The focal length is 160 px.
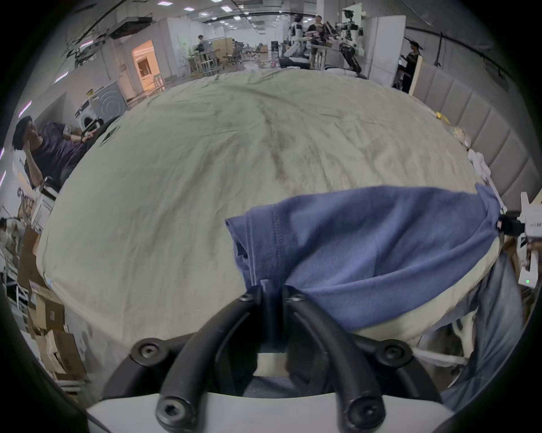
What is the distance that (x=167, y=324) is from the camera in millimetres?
101

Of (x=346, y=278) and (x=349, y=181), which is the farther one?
(x=349, y=181)

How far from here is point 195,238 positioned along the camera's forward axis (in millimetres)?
144

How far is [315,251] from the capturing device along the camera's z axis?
0.413 ft

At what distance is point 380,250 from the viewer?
0.120 metres

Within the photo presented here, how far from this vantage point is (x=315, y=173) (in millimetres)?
185

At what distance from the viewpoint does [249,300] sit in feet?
0.274

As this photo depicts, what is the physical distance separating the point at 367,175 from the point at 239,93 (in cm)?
40.6

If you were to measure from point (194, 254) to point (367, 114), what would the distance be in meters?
0.461

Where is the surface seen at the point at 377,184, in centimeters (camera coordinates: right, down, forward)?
(13.8, -4.3, 17.7)

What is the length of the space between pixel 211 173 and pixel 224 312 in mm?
163

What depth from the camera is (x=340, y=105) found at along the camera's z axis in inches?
12.35

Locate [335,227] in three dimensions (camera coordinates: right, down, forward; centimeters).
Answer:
(5.5, 0.9, 13.0)

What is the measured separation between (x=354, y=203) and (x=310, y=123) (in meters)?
0.194

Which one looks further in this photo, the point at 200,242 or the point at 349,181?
the point at 349,181

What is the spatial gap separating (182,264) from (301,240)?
0.108 m

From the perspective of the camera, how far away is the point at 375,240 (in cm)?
12.6

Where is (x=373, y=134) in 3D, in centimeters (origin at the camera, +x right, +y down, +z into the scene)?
(19.9, -16.1, 24.5)

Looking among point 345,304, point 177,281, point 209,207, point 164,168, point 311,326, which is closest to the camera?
point 311,326

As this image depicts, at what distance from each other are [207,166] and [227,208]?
0.254 feet

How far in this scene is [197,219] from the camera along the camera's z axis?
0.154m

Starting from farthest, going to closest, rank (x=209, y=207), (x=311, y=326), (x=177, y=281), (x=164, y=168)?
(x=164, y=168) → (x=209, y=207) → (x=177, y=281) → (x=311, y=326)

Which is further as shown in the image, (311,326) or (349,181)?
(349,181)
